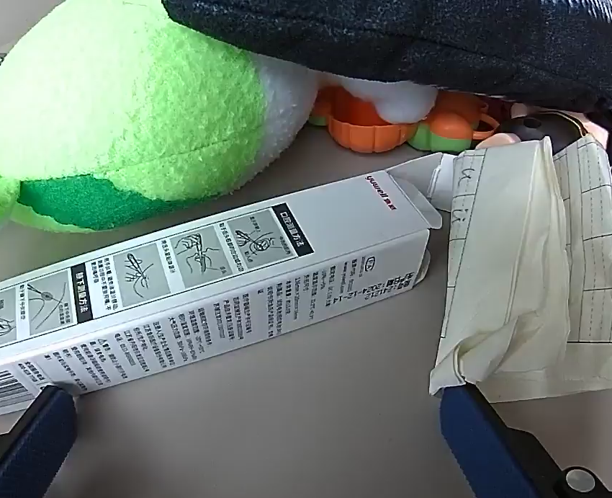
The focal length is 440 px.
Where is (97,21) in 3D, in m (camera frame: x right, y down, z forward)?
(-0.052, -0.059, 0.094)

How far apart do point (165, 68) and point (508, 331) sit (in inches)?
4.13

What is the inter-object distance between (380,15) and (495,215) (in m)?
0.060

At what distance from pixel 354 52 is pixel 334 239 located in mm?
47

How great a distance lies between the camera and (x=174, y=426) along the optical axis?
97 mm

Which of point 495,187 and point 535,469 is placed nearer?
point 535,469

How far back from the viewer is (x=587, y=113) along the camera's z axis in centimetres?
13.4

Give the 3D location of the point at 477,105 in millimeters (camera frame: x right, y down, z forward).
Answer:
(68, -56, 157)

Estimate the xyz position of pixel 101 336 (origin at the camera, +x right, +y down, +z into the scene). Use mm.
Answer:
(-45, 19, 88)

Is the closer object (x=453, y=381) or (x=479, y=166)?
(x=453, y=381)

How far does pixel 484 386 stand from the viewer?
0.108 meters

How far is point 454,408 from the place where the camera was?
9.7 cm

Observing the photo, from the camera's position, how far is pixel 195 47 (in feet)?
0.330

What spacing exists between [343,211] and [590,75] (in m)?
0.095

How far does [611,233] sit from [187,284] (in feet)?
0.358

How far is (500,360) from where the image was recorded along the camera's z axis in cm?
9.9

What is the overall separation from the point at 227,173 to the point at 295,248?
35 mm

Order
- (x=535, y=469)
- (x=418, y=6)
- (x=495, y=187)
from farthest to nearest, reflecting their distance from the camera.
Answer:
(x=495, y=187), (x=418, y=6), (x=535, y=469)

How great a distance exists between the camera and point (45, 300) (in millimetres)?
91

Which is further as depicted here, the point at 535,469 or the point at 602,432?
the point at 602,432

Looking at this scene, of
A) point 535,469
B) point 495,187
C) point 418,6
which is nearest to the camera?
point 535,469

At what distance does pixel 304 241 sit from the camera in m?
0.108

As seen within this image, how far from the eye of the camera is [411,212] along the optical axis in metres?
0.118
